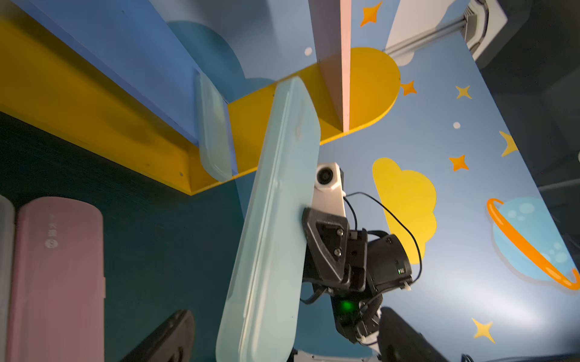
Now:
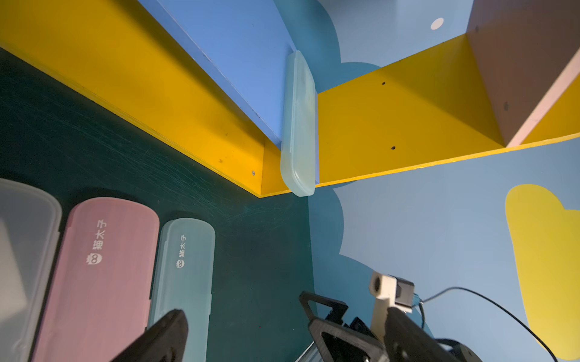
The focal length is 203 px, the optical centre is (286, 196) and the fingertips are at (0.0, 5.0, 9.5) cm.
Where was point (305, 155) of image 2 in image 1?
[219, 150]
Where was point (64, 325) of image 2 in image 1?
[32, 296]
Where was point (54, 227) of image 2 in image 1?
[9, 220]
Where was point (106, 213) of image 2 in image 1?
[55, 209]
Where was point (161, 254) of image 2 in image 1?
[106, 243]
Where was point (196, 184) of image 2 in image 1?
[128, 185]
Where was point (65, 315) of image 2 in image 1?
[30, 289]
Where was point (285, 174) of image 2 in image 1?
[206, 166]
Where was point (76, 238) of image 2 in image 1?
[31, 229]
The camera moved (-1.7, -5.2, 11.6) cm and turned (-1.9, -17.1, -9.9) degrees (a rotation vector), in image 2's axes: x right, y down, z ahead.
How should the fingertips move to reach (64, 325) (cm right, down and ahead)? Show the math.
In image 1: (32, 296)
Lens distortion: small
Without the rotation = (32, 296) rotated by (1.9, 17.1, 9.9) degrees = (141, 235)
Parallax in y = 235 − 325 = -90 px
Pixels from centre = 235 − 196 = 39 px
Depth = (focal length × move down − pixels from centre × move ahead) / parallax = (203 × (-5.2) − 39 × 11.6) / (-90) = (-1055.6 − 452.4) / (-90) = -1508 / (-90) = 16.8 cm
Right of the camera ≈ -18.5 cm
Down from the camera ≈ 10.0 cm
From the fingertips = (right, down, depth) − fingertips = (-18.5, 10.0, 16.8) − (0.0, 5.0, 9.5) = (-18.5, 5.0, 7.3) cm
Would closing now pinch that exact spot? no
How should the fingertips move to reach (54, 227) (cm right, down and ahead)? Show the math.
In image 1: (9, 220)
Lens distortion: small
Without the rotation = (9, 220) rotated by (1.9, 17.1, 9.9) degrees = (135, 177)
Parallax in x = 135 − 54 = 81 px
Pixels from centre = 135 − 286 = -151 px
Depth = (focal length × move right − pixels from centre × move ahead) / parallax = (203 × (-1.7) − (-151) × 11.6) / 81 = (-345.1 − (-1751.6)) / 81 = 1406.5 / 81 = 17.4 cm
Right of the camera ≈ -19.9 cm
Down from the camera ≈ 2.3 cm
From the fingertips = (right, down, depth) − fingertips = (-19.9, 2.3, 17.4) − (0.0, 5.0, 9.5) = (-19.9, -2.7, 7.9) cm
Would closing now pinch that exact spot? no
